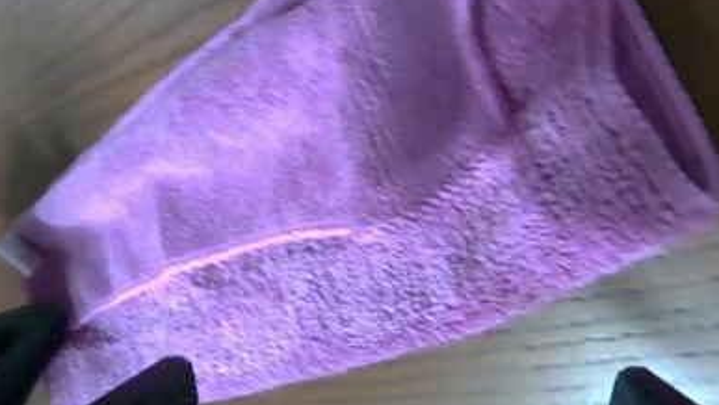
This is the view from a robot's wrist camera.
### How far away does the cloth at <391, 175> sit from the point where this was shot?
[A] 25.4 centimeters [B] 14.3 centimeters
[B]

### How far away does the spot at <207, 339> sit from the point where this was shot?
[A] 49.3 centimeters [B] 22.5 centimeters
[B]

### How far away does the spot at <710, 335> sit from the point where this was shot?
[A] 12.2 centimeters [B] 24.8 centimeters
[A]

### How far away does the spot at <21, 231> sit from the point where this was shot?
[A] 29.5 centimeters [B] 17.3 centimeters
[A]

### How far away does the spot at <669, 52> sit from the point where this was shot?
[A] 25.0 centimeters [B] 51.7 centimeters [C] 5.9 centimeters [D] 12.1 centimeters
[D]

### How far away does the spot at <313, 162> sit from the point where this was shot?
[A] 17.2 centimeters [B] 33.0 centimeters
[A]

